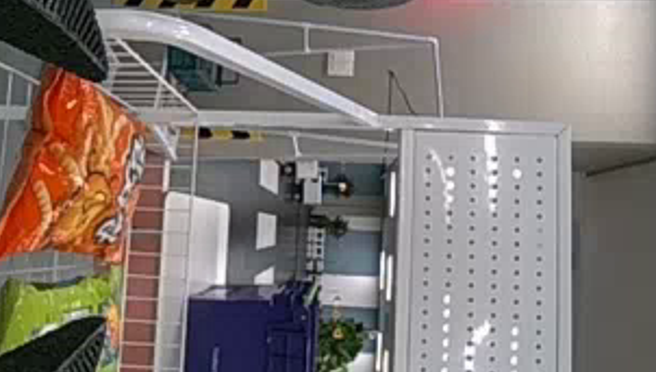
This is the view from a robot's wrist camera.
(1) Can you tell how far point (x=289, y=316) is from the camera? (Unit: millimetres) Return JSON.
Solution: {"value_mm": 1140}
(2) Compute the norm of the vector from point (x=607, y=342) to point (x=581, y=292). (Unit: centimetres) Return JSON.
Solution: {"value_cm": 38.3}
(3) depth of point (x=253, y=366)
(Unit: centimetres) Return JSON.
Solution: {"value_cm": 114.2}
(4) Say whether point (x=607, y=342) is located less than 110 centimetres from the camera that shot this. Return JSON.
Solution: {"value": false}
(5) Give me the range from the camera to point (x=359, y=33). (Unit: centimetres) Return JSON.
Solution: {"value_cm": 222.4}
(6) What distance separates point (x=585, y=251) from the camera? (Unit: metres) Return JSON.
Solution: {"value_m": 2.878}
